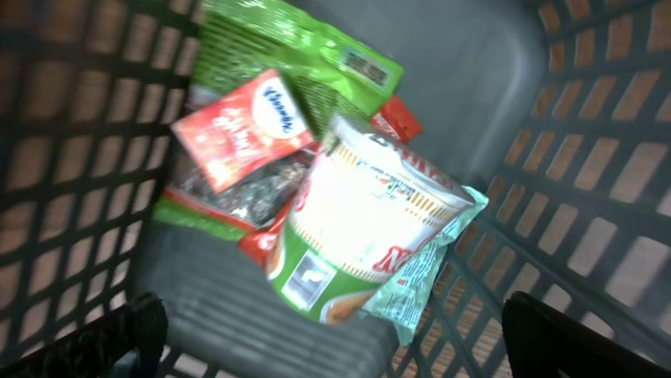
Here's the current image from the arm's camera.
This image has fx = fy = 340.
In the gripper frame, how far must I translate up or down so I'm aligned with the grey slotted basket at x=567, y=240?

2.3 cm down

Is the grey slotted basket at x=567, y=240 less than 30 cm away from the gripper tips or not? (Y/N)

Y

